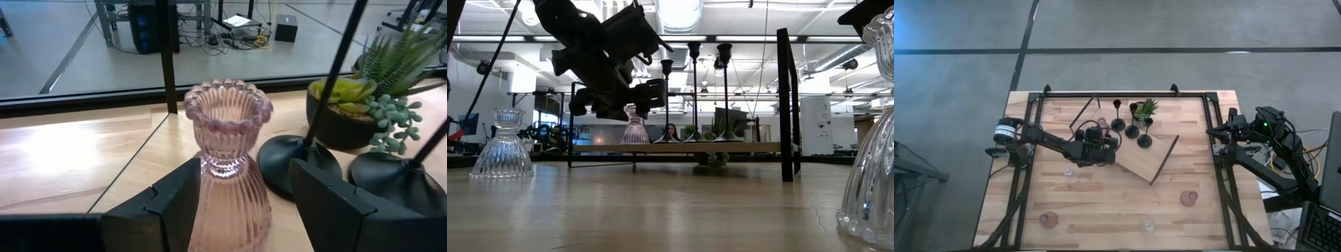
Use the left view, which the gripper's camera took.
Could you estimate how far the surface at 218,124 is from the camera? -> Its depth is about 0.096 m.
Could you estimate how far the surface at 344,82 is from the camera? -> Its depth is about 0.245 m.
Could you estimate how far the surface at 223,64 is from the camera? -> Its depth is about 2.466 m.
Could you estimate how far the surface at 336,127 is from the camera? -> Its depth is about 0.248 m.
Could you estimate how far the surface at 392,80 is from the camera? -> Its depth is about 0.236 m.
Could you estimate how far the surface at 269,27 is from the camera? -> Its depth is about 3.417 m.
